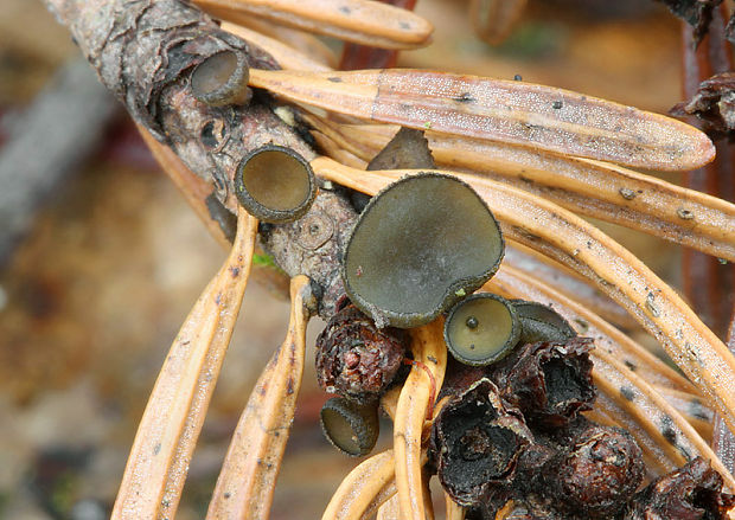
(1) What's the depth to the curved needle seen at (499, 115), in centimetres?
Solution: 3.3 cm
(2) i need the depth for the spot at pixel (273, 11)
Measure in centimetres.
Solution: 4.0 cm
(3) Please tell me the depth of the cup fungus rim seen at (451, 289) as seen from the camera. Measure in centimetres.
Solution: 3.1 cm
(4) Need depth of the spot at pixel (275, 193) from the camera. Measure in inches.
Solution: 1.3 in
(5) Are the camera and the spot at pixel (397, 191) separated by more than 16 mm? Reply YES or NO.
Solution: YES
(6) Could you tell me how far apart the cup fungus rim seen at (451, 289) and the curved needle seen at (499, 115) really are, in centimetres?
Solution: 0.6 cm
